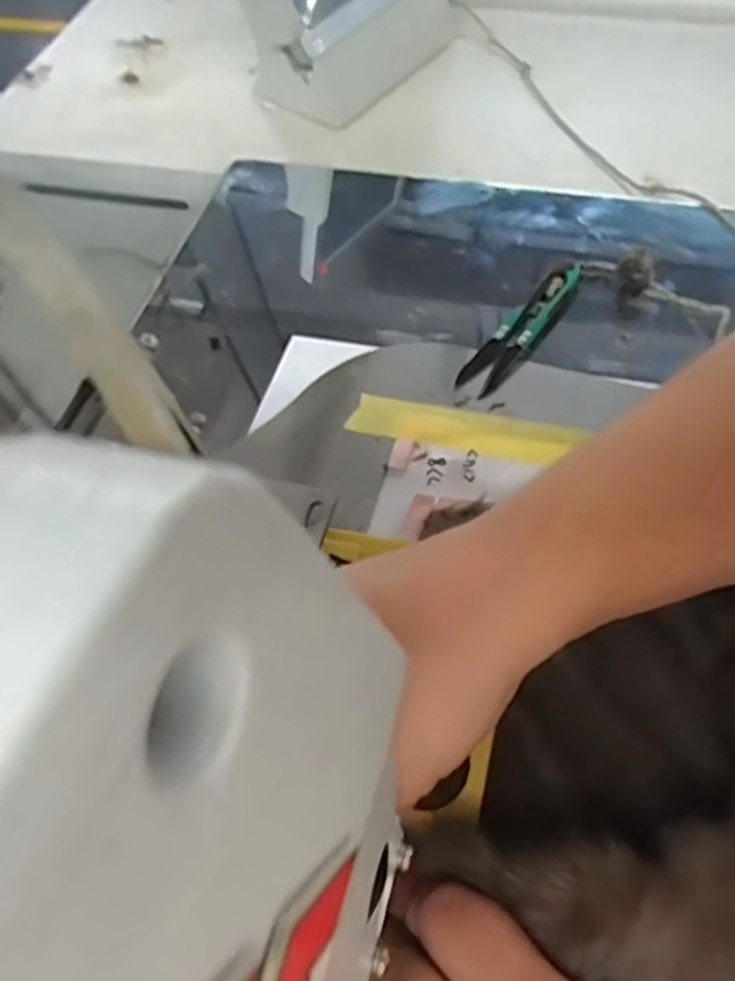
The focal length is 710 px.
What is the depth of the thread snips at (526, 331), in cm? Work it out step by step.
Endpoints: (569, 264), (460, 387)
Real size: about 9.3 cm
Apparent size = sqrt((569 - 460)^2 + (387 - 264)^2) = 164 px
Depth = focal length * real size / apparent size = 710 * 9.3 / 164 = 40.3 cm
